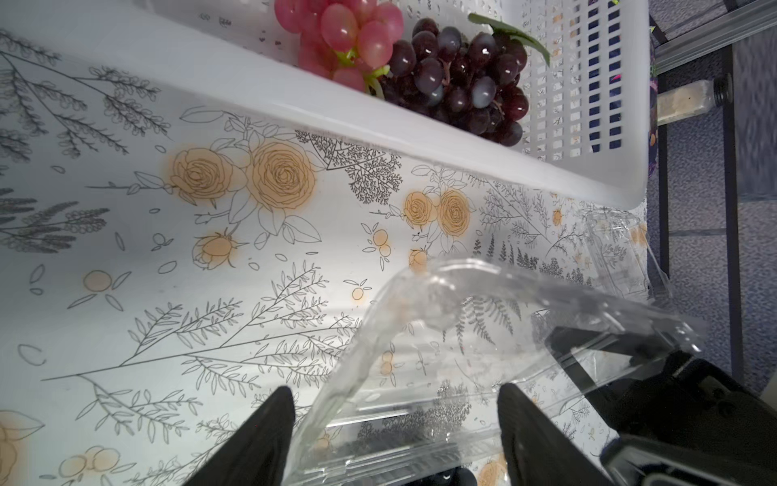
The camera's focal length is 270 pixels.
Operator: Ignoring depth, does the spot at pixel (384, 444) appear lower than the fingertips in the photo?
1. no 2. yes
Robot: 2. yes
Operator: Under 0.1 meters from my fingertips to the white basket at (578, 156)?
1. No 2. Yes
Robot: 1. No
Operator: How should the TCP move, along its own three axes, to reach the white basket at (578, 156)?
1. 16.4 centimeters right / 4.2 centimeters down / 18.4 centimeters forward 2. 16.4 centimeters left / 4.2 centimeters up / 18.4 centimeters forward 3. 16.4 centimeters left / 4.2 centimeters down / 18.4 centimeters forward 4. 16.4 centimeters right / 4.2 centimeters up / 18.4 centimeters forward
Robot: 4. 16.4 centimeters right / 4.2 centimeters up / 18.4 centimeters forward
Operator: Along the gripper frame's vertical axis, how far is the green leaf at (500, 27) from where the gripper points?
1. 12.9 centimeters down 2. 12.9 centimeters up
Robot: 2. 12.9 centimeters up
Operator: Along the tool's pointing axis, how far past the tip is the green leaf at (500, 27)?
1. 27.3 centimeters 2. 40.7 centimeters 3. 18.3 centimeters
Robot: 3. 18.3 centimeters
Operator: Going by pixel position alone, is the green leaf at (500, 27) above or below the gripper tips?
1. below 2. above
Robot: 2. above
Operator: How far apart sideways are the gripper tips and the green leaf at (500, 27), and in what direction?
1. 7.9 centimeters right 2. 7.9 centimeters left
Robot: 1. 7.9 centimeters right
